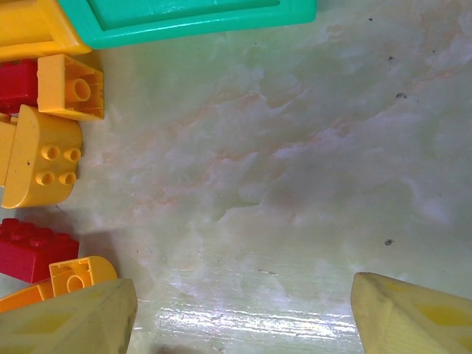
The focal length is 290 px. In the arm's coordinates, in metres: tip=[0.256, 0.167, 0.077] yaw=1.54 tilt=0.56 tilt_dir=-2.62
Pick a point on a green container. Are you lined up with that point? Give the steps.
Green container: pixel (107, 23)
Where the gripper would land: (280, 247)
Gap right in the picture ≈ -0.076 m
Gap up in the picture ≈ 0.117 m
Picture right, in the arm's axes = (cos(yaw), sin(yaw)) = (cos(1.54), sin(1.54)) = (0.031, 1.000)
Picture up, in the arm's axes = (-sin(yaw), cos(yaw)) = (-1.000, 0.031)
Move = gap right · picture right + gap up · picture up = -0.076 · (0.031, 1.000) + 0.117 · (-1.000, 0.031) = (-0.119, -0.072) m
New position = tip + move = (0.256, 0.167) + (-0.119, -0.072) = (0.137, 0.095) m
Distance to move = √((-0.119)² + (-0.072)²) = 0.139 m
Lined up (within 0.02 m)? 0.139 ≥ 0.02, so no
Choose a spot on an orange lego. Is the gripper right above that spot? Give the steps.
Orange lego: pixel (69, 85)
Where the gripper would land: (280, 247)
Gap right in the picture ≈ -0.115 m
Gap up in the picture ≈ 0.096 m
Picture right, in the arm's axes = (cos(yaw), sin(yaw)) = (cos(1.54), sin(1.54)) = (0.031, 1.000)
Picture up, in the arm's axes = (-sin(yaw), cos(yaw)) = (-1.000, 0.031)
Move = gap right · picture right + gap up · picture up = -0.115 · (0.031, 1.000) + 0.096 · (-1.000, 0.031) = (-0.100, -0.112) m
New position = tip + move = (0.256, 0.167) + (-0.100, -0.112) = (0.156, 0.055) m
Distance to move = √((-0.100)² + (-0.112)²) = 0.150 m
Lined up (within 0.02 m)? 0.150 ≥ 0.02, so no
